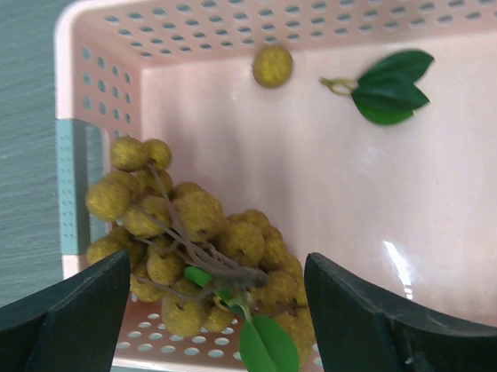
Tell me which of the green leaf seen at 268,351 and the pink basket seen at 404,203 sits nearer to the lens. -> the green leaf
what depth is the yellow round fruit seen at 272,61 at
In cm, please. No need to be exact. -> 23 centimetres
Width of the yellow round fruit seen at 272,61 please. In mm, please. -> 26 millimetres
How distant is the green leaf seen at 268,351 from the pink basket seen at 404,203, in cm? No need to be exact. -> 15 centimetres
